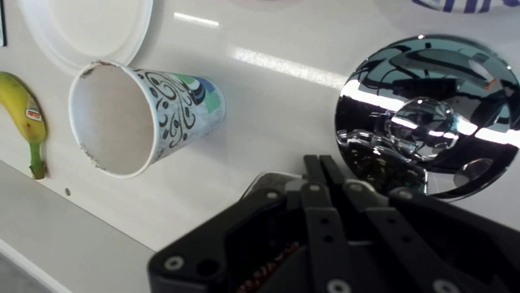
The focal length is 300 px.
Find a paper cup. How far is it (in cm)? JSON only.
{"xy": [143, 111], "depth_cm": 26.0}
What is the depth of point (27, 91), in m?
0.431
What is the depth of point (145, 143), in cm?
25.2
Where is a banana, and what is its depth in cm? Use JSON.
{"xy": [17, 100], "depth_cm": 41.0}
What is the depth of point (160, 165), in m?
0.359
